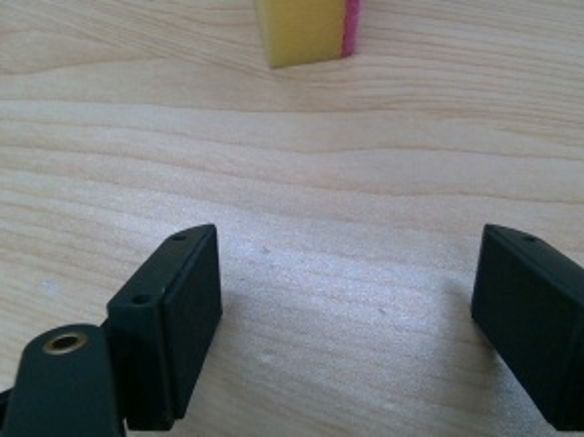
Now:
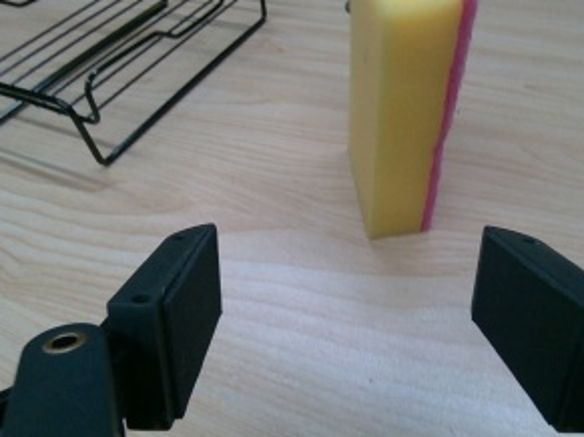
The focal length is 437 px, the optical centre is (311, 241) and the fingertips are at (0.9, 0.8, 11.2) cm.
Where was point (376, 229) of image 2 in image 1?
[279, 59]
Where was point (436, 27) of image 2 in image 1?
out of view
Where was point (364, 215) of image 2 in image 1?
[263, 41]
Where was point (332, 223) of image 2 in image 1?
[218, 50]
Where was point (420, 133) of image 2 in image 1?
out of view
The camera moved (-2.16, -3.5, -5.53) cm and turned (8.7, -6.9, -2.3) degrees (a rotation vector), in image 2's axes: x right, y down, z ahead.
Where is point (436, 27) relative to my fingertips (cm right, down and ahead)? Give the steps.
In image 1: out of view, so can't triangulate
Depth by eye ≈ 13.1 cm
Right of the camera = (x − centre x) × depth ÷ focal length = (436 − 311) × 13.1 ÷ 437 = 3.7 cm
Down from the camera = (y − centre y) × depth ÷ focal length = (27 − 241) × 13.1 ÷ 437 = -6.4 cm
From the fingertips = (right, down, depth) − fingertips = (3.7, -6.4, 13.1) − (0.9, 0.8, 11.2) = (2.8, -7.2, 1.9) cm
Between the fingers? no
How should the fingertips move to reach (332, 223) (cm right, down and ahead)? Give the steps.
In image 1: (218, 50)
Lens distortion: small
Corrected for the turn = (218, 50) rotated by (-8.7, 6.9, 2.3) degrees = (281, 125)
Shift in y = 125 − 223 = -98 px
Pixels from centre = 125 − 241 = -116 px
Depth = (focal length × move down − pixels from centre × move ahead) ÷ shift = (437 × (-3.5) − (-116) × (-5.53)) ÷ (-98) = (-1529.5 − 641.48) ÷ (-98) = -2170.98 ÷ (-98) = 22.2 cm
Right of the camera = (x − centre x) × depth ÷ focal length = (332 − 311) × 22.2 ÷ 437 = 1.1 cm
Down from the camera = (y − centre y) × depth ÷ focal length = (223 − 241) × 22.2 ÷ 437 = -0.9 cm
From the fingertips = (right, down, depth) − fingertips = (1.1, -0.9, 22.2) − (0.9, 0.8, 11.2) = (0.2, -1.7, 11.0) cm
Between the fingers? no
